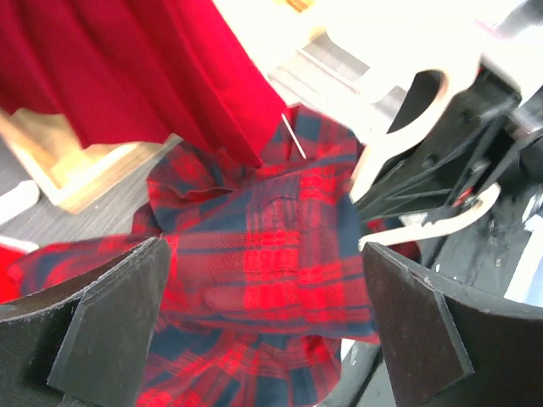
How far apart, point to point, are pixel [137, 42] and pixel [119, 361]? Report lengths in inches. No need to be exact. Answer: Roughly 12 inches.
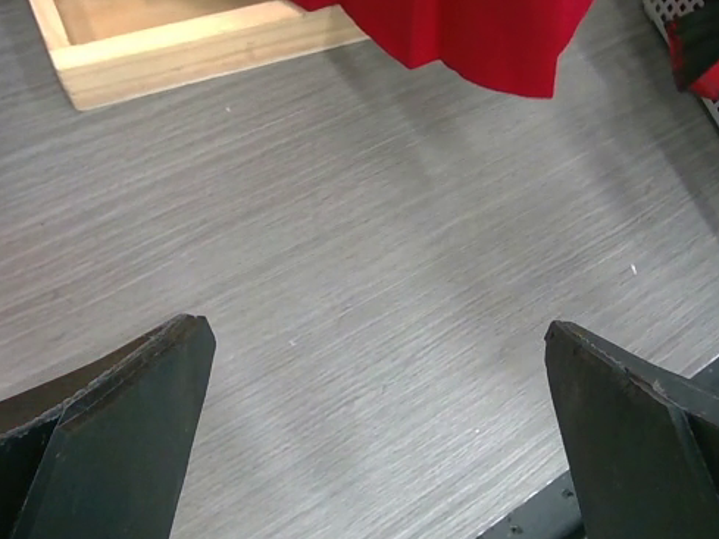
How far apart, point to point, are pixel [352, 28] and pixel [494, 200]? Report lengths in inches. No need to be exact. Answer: Roughly 7 inches.
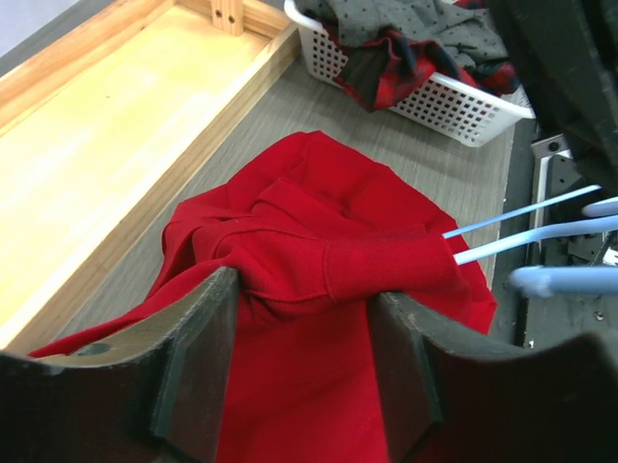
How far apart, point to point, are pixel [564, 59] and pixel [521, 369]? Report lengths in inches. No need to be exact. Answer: Roughly 7 inches.
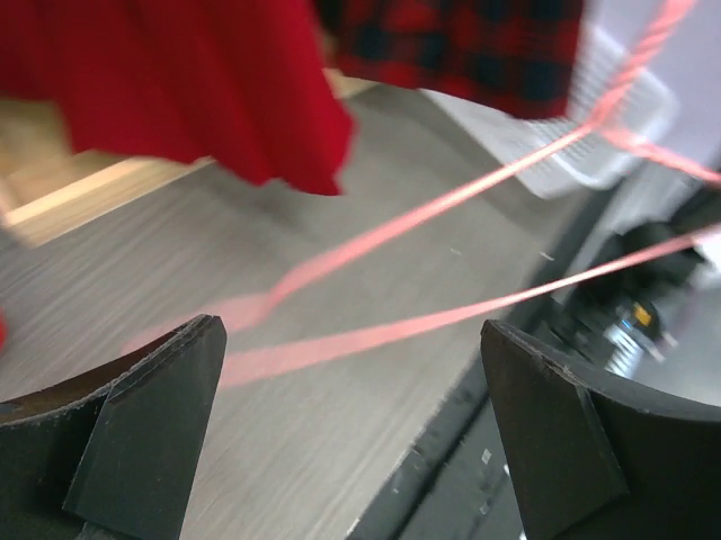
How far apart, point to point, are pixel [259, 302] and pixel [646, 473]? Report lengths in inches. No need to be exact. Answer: Roughly 18 inches.
